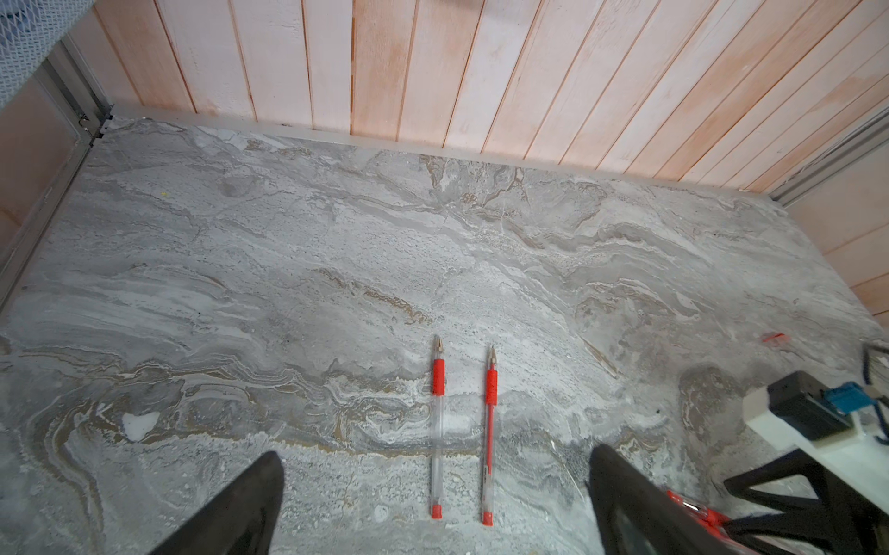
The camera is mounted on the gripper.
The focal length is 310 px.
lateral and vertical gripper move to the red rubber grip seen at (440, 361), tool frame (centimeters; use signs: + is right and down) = (0.3, 9.8)
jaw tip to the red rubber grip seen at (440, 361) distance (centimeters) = 18.6
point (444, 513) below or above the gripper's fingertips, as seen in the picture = below
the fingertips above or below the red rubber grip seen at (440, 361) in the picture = below
